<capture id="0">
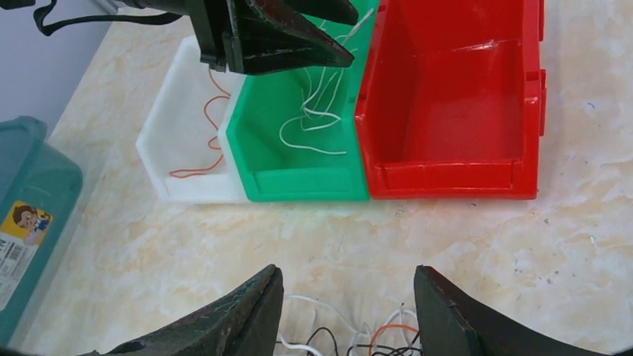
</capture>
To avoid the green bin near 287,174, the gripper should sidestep right.
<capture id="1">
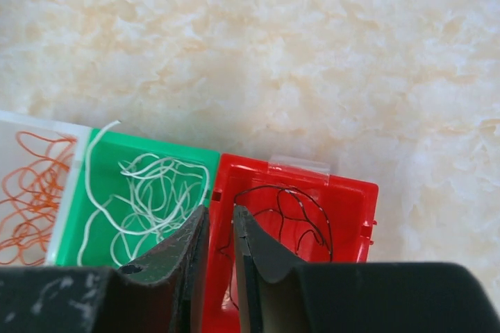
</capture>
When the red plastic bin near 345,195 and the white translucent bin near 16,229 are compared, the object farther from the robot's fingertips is the white translucent bin.
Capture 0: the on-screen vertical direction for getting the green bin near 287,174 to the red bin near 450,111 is up
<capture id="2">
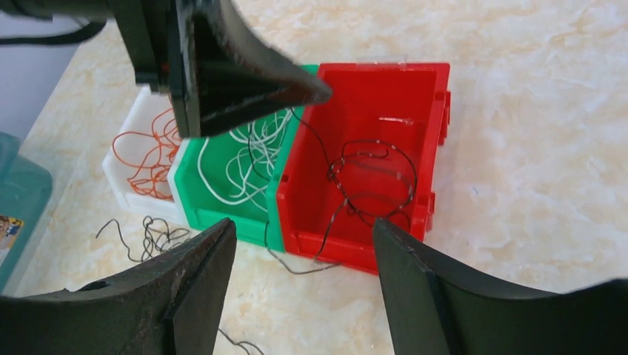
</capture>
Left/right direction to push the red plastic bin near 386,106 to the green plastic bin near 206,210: left.
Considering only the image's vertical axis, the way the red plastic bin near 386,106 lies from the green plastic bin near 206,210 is up.
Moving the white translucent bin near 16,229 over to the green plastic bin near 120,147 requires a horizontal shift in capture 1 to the right.
